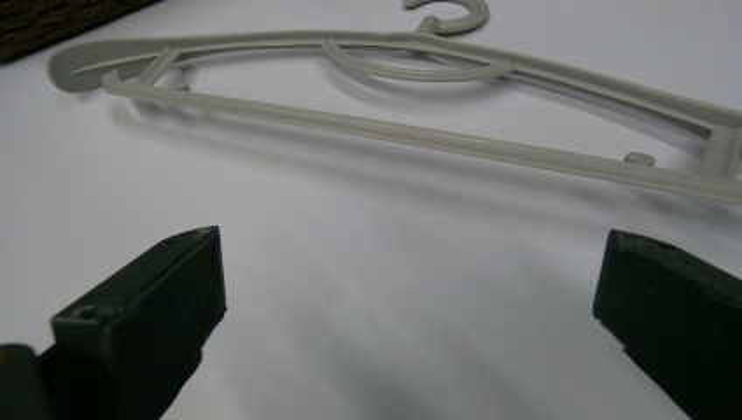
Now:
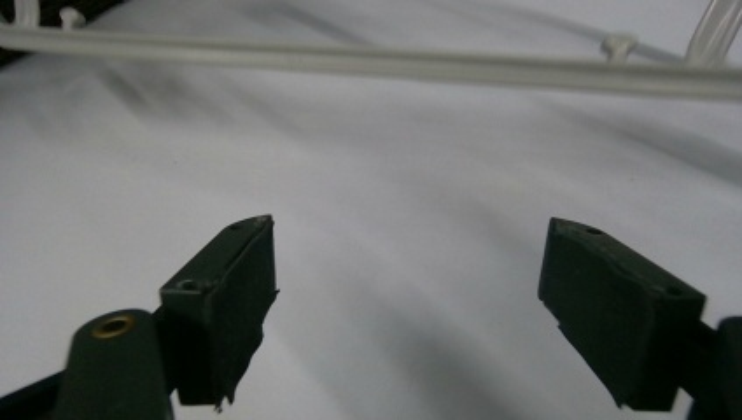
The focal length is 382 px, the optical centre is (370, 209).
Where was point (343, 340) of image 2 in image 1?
[345, 331]
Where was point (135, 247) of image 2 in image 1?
[132, 233]
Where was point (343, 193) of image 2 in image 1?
[349, 189]
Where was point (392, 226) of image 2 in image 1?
[398, 221]
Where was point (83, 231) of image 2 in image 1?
[78, 217]
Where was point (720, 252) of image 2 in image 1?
[725, 256]
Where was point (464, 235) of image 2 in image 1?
[471, 232]
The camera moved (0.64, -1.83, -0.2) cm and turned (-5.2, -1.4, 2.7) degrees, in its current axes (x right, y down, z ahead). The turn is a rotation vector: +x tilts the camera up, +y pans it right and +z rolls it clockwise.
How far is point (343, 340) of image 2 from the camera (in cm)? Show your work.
In image 1: (345, 331)
Lens distortion: small
Without the rotation = (345, 331) rotated by (5.2, 1.4, -2.7) degrees = (360, 294)
Disparity in y = 294 - 340 = -46 px
Pixels from centre = 294 - 209 = 85 px
Depth = (focal length · move down - pixels from centre · move ahead) / disparity = (382 · (-1.83) - 85 · (-0.2)) / (-46) = (-699.06 - (-17)) / (-46) = -682.06 / (-46) = 14.8 cm
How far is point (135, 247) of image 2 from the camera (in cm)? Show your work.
In image 1: (132, 233)
Lens distortion: small
Without the rotation = (132, 233) rotated by (5.2, 1.4, -2.7) degrees = (146, 209)
Disparity in y = 209 - 247 = -38 px
Pixels from centre = 209 - 209 = 0 px
Depth = (focal length · move down - pixels from centre · move ahead) / disparity = (382 · (-1.83) - 0 · (-0.2)) / (-38) = (-699.06 - 0) / (-38) = -699.06 / (-38) = 18.4 cm
